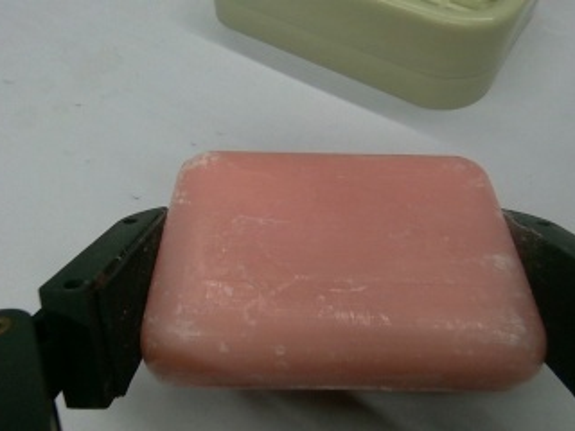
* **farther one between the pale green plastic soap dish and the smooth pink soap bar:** the pale green plastic soap dish
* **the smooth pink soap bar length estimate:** 6.9 cm
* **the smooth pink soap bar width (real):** 4.7 cm
